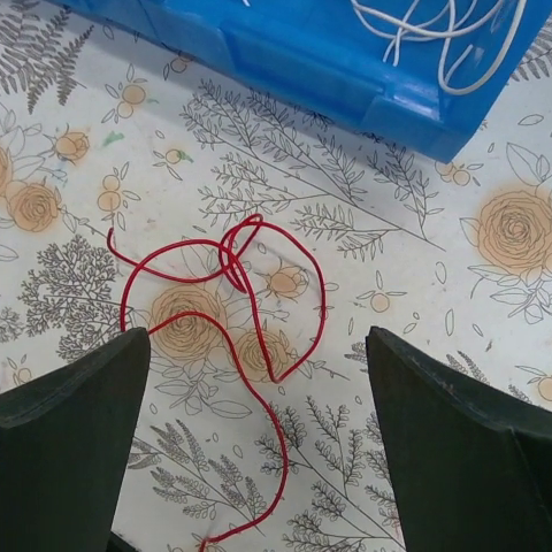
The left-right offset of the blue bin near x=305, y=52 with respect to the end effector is 19 mm to the right.
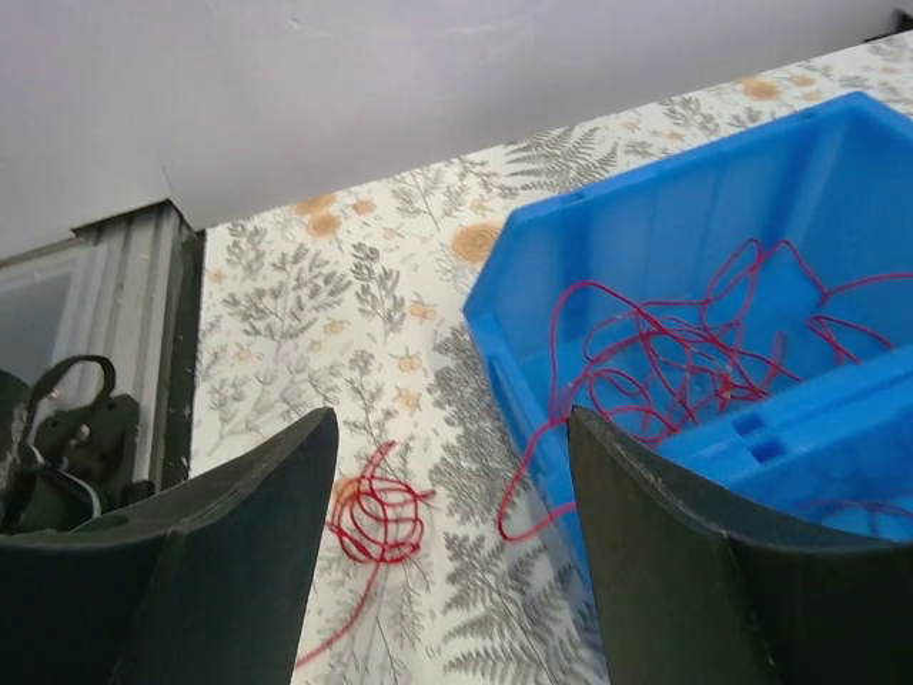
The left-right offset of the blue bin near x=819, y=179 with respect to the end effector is 210 mm to the right.
